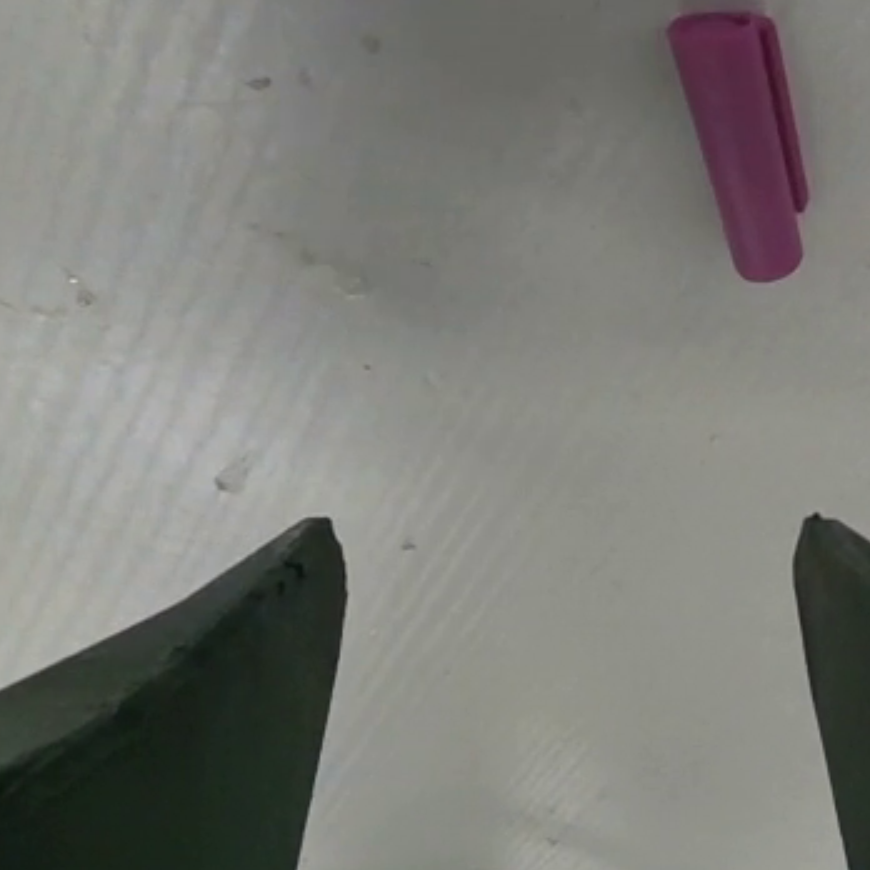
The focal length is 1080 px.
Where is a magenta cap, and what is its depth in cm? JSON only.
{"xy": [731, 66], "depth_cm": 14.8}
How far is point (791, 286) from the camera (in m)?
0.179
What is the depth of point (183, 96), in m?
0.150
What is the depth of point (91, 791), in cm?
6.9
